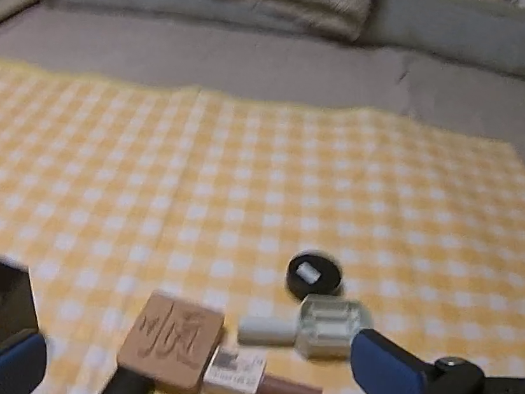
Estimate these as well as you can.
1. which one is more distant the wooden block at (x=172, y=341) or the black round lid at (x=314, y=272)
black round lid
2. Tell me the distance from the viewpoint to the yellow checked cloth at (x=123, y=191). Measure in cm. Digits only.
52.6
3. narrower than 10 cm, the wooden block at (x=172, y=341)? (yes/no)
yes
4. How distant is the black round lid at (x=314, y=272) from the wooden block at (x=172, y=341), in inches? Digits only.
5.6
